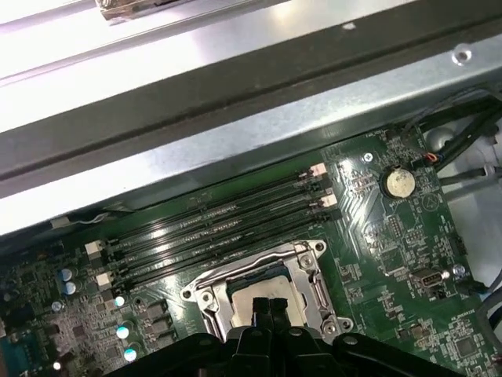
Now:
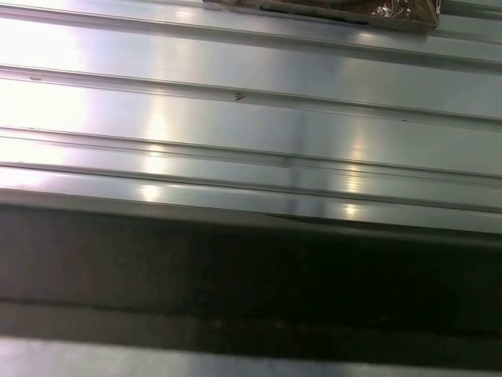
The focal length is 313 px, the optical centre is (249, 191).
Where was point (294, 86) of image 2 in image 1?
[211, 57]
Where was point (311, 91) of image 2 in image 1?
[227, 54]
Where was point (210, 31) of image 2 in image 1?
[124, 41]
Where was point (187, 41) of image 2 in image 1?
[108, 58]
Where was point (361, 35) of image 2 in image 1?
out of view
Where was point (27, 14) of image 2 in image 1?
out of view
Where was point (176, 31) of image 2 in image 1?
[97, 54]
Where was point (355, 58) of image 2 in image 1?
[250, 12]
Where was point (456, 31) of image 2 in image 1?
out of view
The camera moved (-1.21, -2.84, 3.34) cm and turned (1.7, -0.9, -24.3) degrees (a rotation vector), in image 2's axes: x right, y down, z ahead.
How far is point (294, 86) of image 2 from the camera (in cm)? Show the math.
Same point in image 1: (211, 57)
Lens distortion: small
With the camera's turn undone = (211, 57) rotated by (-1.7, 0.9, 24.3) degrees = (272, 65)
Disparity in x = 272 - 294 = -22 px
Pixels from centre = 272 - 249 = 23 px
Depth = (focal length * move right - pixels from centre * move ahead) / disparity = (313 * (-1.21) - 23 * 3.34) / (-22) = (-378.73 - 76.82) / (-22) = -455.55 / (-22) = 20.7 cm
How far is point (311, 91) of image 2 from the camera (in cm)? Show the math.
Same point in image 1: (227, 54)
Lens distortion: small
With the camera's turn undone = (227, 54) rotated by (-1.7, 0.9, 24.3) degrees = (288, 69)
Disparity in x = 288 - 311 = -23 px
Pixels from centre = 288 - 249 = 39 px
Depth = (focal length * move right - pixels from centre * move ahead) / disparity = (313 * (-1.21) - 39 * 3.34) / (-23) = (-378.73 - 130.26) / (-23) = -508.99 / (-23) = 22.1 cm
